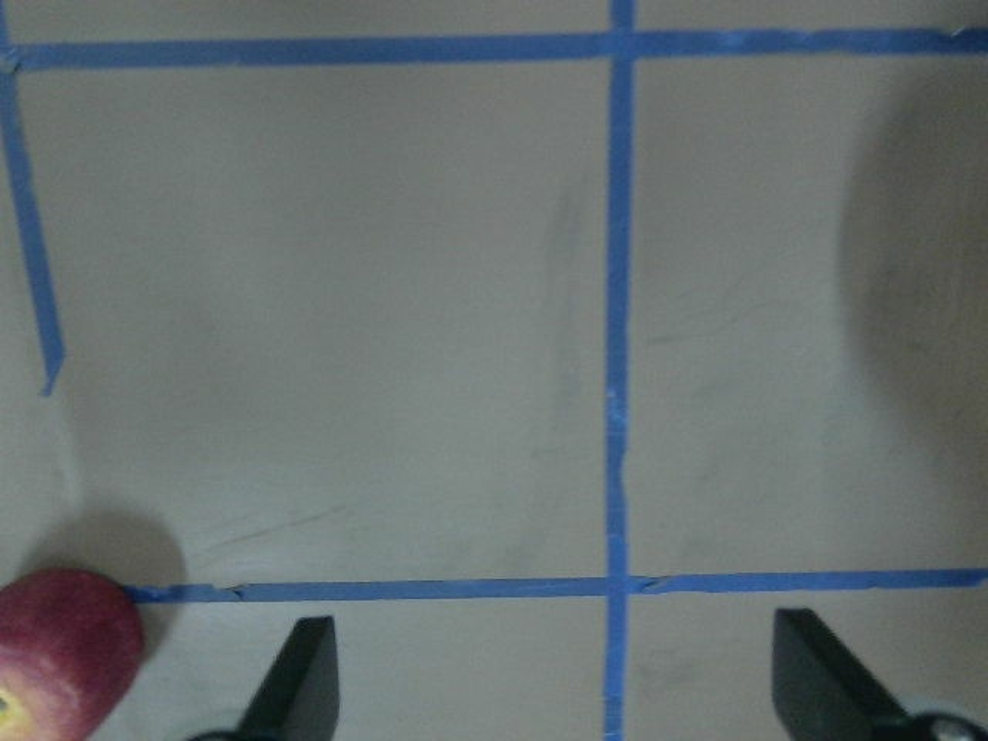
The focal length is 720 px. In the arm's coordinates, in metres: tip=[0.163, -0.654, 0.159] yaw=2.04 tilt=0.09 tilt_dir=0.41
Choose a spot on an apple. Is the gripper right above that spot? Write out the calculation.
Apple: at (70, 624)
Spot straight below the gripper: (526, 429)
Gap right in the picture ~ -0.194 m
Gap up in the picture ~ -0.072 m
Picture right, in the arm's axes = (cos(yaw), sin(yaw)) = (cos(2.04), sin(2.04)) = (-0.452, 0.892)
Picture up, in the arm's axes = (-sin(yaw), cos(yaw)) = (-0.892, -0.452)
Move = gap right * picture right + gap up * picture up = -0.194 * (-0.452, 0.892) + (-0.072) * (-0.892, -0.452) = (0.152, -0.141) m
Goal = tip + move = (0.163, -0.654) + (0.152, -0.141) = (0.315, -0.795) m
Length of the move = sqrt(0.152**2 + (-0.141)**2) = 0.207 m
Lined up (within 0.02 m)? 0.207 >= 0.02, so no
